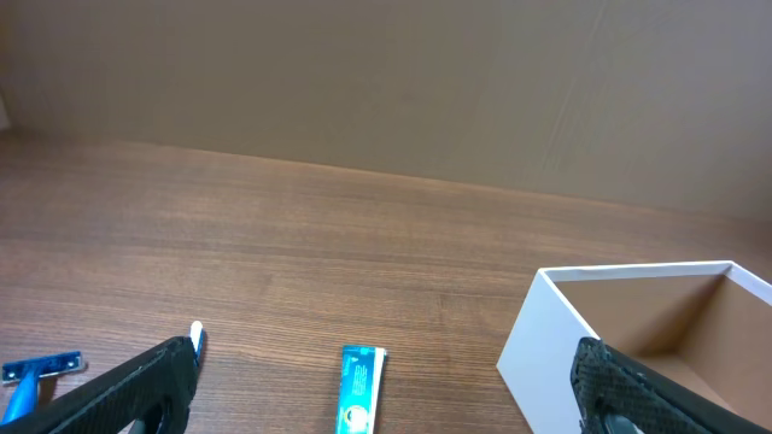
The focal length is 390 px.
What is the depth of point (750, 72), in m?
0.54
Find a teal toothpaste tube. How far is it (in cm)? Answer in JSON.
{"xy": [363, 357], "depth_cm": 29.4}
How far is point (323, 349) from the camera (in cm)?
30.7
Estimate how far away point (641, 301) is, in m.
0.31
